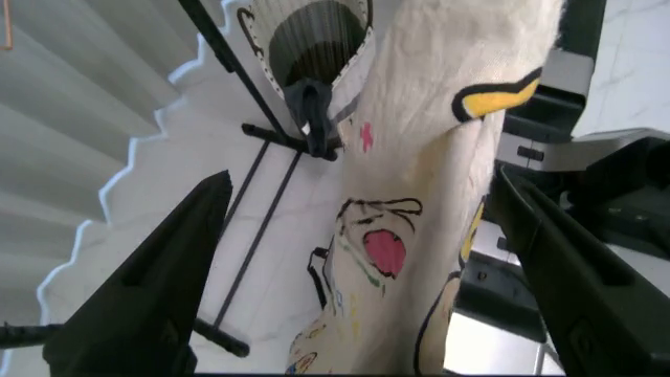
### distance from camera to pixel (162, 74)?
~55.0 inches

### Could you check which is nearer to the camera, pixel (481, 266) or pixel (222, 263)?
pixel (481, 266)

### What's the as-the-crow-flies distance from pixel (181, 71) to pixel (158, 175)?
~19.2 inches

### Pixel (84, 105) and pixel (158, 175): which of them is farther from the lens?
pixel (158, 175)

### Work out how far pixel (181, 71) is from the camera's viewpoint.
~59.3 inches

### How far is pixel (607, 78) from me, looking through this camera?
~46.5 inches

### Work out how far pixel (84, 105) is from pixel (481, 266).
~53.9 inches

### Report the point-to-point distance between pixel (162, 74) and pixel (222, 263).
~32.5 inches

